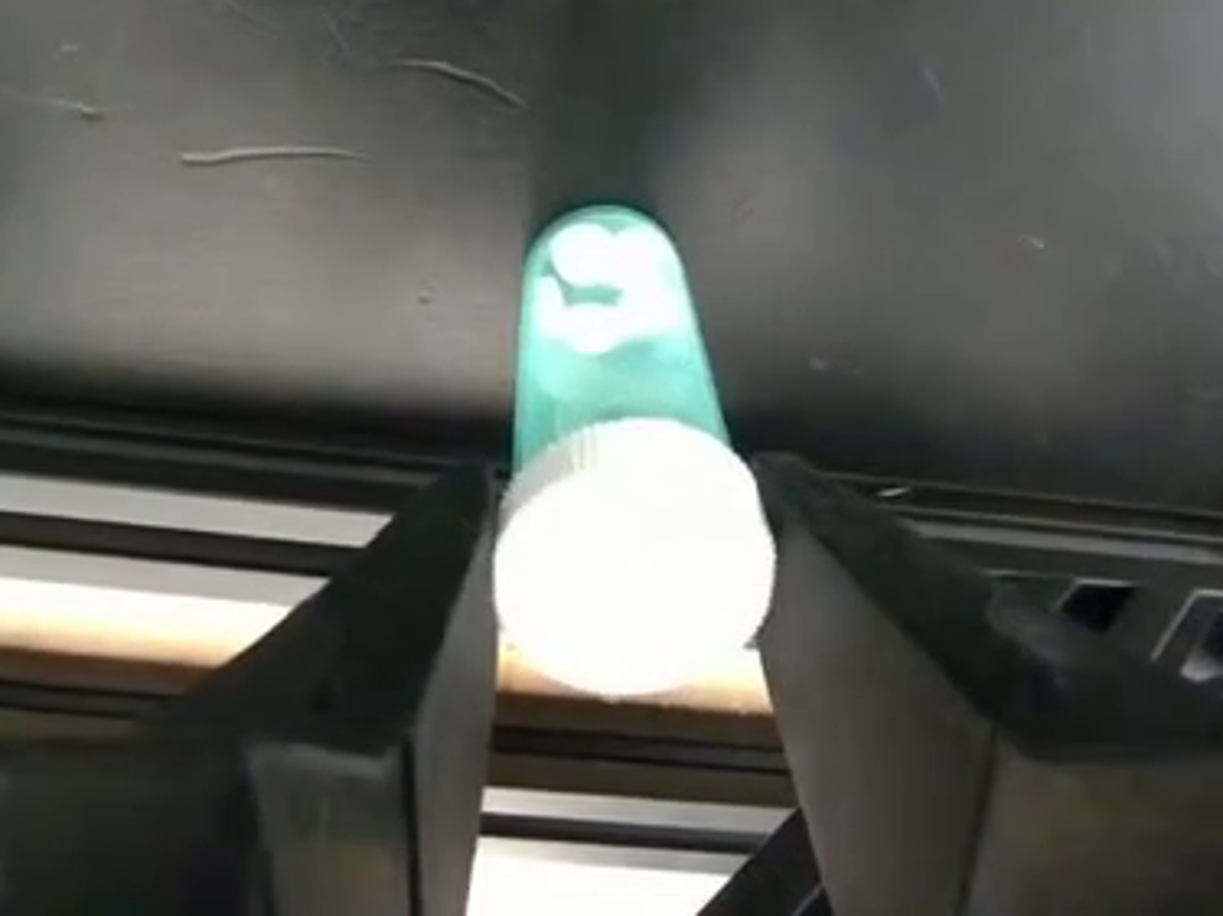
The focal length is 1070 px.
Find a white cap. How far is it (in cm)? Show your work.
Pixel: (637, 539)
Edge pixels: (635, 422), (635, 692)
Span in pixels = 692 - 422 = 270 px
True span ≈ 2.3 cm
Distance = focal length * true span / span in pixels = 1070 * 2.3 / 270 = 9.1 cm
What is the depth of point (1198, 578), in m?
0.16
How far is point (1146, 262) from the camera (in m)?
0.14
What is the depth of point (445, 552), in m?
0.08
